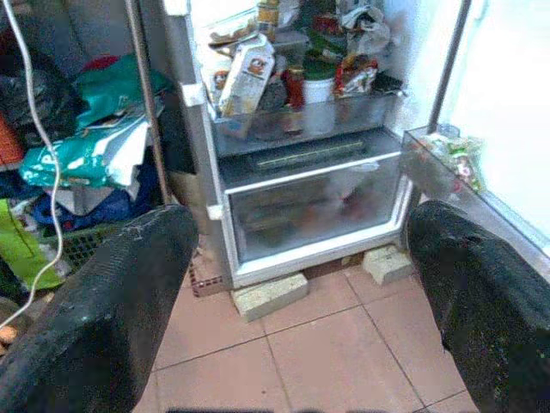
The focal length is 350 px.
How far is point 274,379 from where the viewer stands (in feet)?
2.690

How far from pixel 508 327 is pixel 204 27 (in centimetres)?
74.2

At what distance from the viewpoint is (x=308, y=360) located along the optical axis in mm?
848

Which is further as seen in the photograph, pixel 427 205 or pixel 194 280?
pixel 194 280

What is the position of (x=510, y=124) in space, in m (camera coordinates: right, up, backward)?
(0.395, 0.137, -0.597)

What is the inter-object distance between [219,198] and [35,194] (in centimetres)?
45.9

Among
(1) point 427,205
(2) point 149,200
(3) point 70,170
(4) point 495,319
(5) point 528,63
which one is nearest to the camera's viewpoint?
(4) point 495,319

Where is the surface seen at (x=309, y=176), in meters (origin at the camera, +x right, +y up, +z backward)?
(0.069, 0.063, -0.799)

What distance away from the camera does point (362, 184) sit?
877mm

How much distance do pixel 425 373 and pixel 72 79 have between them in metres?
1.096

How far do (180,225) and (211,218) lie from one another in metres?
0.681

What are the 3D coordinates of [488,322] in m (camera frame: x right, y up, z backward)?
(0.039, -0.022, -0.065)

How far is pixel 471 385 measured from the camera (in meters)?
0.071

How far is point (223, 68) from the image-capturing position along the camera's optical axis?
77.8 centimetres

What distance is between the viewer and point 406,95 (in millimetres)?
819

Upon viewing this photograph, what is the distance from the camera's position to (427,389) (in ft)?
2.604

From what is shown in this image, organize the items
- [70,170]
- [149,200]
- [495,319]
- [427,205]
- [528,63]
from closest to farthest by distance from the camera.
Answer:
[495,319] → [427,205] → [528,63] → [70,170] → [149,200]

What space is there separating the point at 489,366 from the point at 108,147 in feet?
2.551

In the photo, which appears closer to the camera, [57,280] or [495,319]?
[495,319]

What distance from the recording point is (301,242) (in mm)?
948

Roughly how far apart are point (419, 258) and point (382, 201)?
88.9 cm

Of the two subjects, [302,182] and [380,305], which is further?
[380,305]

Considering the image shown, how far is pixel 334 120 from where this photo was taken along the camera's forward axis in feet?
2.868
